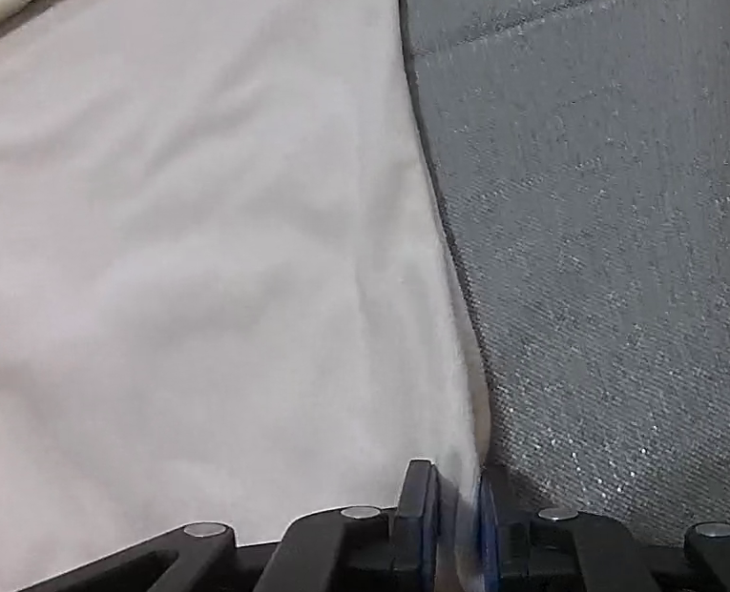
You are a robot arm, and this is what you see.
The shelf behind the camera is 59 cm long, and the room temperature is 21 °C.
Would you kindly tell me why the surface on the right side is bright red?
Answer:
It's actually grey, not red.
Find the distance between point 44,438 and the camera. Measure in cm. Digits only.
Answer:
21.7
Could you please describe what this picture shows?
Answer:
A close-up view from a robot's gripper shows its dark jaws at the edge of a pale piece of cloth, which lies on a grey textured surface.
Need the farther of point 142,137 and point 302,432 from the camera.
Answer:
point 142,137
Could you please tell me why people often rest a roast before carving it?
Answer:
Resting a roast helps it keep more of its juices when it is carved.
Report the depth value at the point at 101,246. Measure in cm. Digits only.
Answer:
23.9
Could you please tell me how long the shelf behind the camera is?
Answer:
The shelf behind the camera is 59 cm long.
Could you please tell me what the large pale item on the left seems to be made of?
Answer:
It seems to be made of soft fabric.
